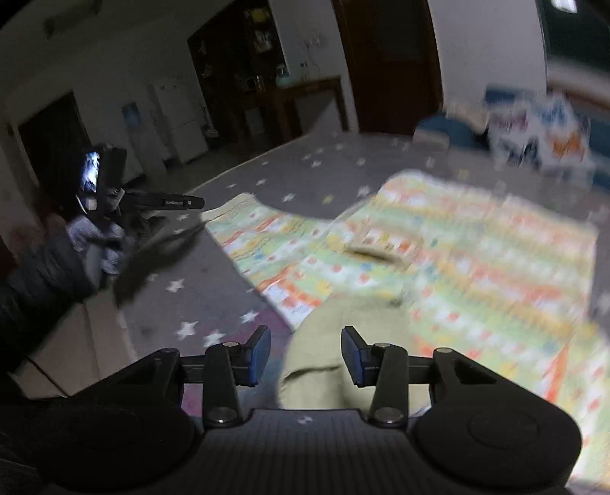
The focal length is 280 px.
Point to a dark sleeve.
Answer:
(34, 289)

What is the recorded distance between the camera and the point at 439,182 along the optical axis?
1.367 feet

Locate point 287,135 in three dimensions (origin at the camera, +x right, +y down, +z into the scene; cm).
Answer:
(-14.7, -100.8, 205.3)

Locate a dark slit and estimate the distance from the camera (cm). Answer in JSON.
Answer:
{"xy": [370, 253], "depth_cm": 30.8}

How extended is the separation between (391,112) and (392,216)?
223.4 cm

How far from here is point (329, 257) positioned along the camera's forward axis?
319 millimetres

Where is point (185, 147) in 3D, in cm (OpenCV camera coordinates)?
(-186.0, -179.8, 383.4)

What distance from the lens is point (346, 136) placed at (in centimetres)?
70.9

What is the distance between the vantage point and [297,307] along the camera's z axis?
268 millimetres

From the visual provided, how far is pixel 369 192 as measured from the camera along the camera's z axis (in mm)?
432

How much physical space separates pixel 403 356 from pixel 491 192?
409mm

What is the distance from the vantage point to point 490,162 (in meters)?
0.452

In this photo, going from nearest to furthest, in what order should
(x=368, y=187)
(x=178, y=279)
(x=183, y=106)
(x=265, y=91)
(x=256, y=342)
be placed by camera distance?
(x=256, y=342) < (x=178, y=279) < (x=368, y=187) < (x=265, y=91) < (x=183, y=106)

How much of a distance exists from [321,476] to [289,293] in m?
0.249

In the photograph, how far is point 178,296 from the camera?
0.322 metres

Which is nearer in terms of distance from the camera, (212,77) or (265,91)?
(265,91)

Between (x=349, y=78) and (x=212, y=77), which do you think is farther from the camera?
(x=212, y=77)

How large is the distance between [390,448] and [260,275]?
0.934 feet

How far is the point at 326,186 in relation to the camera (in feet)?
1.557
